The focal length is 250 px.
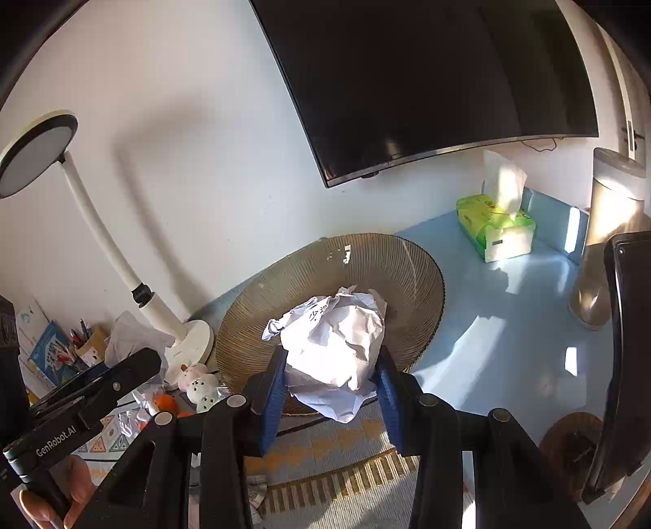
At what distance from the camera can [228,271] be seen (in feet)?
1.459

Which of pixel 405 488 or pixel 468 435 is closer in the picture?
pixel 468 435

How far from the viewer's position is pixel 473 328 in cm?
25.8

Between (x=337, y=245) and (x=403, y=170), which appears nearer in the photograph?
(x=337, y=245)

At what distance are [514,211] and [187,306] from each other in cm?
61.3

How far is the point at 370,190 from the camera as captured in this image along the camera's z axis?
1.389 ft

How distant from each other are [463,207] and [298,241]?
0.997ft

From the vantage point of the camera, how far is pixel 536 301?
24.3cm

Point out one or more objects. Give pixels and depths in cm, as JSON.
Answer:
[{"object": "blue worktop", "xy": [509, 326], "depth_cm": 23.8}, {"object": "basket", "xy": [415, 277], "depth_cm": 27.7}]

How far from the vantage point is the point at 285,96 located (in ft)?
1.000

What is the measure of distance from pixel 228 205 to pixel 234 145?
104mm

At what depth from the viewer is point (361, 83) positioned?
0.237 meters

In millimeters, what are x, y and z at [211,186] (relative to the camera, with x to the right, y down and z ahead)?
(-193, -168, 356)

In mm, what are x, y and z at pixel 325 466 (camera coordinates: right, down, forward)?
(-3, 169, 196)

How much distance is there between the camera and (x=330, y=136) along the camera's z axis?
27.1cm

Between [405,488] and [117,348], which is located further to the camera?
[405,488]

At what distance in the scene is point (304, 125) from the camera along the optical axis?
10.17 inches

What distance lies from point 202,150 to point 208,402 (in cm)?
36.9
